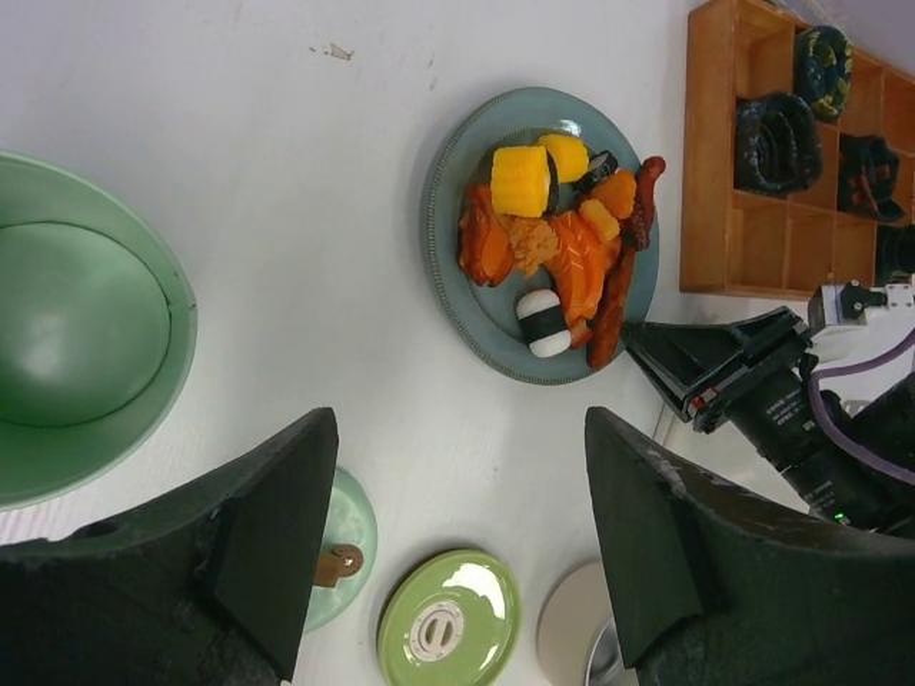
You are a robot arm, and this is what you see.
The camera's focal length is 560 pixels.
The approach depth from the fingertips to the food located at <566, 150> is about 28 cm.
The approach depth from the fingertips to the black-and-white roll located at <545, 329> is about 18 cm.
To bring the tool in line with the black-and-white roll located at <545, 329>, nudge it right.
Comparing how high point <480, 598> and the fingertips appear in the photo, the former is lower.
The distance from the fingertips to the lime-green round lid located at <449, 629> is 31 cm.
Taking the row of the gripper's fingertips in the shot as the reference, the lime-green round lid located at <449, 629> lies below it.
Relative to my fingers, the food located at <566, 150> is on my right.
